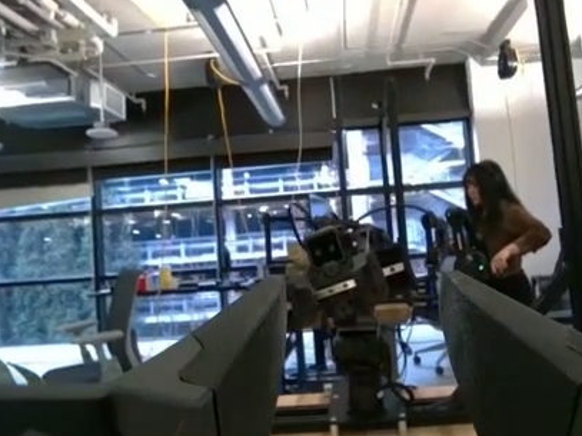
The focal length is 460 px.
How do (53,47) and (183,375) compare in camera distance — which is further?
(53,47)

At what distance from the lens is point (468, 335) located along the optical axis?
0.287 ft

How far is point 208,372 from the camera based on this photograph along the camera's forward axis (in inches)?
2.48

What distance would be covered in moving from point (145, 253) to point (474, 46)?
154.85 inches

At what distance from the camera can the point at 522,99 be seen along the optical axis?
443.7 cm

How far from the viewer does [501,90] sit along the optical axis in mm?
4507

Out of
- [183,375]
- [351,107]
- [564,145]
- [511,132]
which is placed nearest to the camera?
[183,375]

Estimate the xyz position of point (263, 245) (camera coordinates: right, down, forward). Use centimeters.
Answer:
(-26.6, 27.5, 474.5)

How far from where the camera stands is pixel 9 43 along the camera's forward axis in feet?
12.172

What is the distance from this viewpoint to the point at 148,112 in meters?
5.066

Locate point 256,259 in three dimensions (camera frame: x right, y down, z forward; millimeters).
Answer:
(-338, 421, 4755)

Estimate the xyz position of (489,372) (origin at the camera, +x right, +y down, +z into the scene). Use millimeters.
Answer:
(35, 27, 79)

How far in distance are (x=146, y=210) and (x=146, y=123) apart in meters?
0.948

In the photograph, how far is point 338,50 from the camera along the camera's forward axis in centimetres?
448.8

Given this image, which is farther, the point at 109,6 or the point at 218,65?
the point at 218,65

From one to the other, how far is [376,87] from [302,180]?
127.7 cm

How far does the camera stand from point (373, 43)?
4381 millimetres

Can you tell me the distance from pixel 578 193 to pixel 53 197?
17.093 feet

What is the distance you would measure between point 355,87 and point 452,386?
4416 mm

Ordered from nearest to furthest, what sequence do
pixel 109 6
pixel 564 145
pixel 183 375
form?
pixel 183 375 < pixel 564 145 < pixel 109 6

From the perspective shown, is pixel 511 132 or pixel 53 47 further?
pixel 511 132

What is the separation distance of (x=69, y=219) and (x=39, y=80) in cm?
142.8

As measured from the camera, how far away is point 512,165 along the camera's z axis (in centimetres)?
436.9
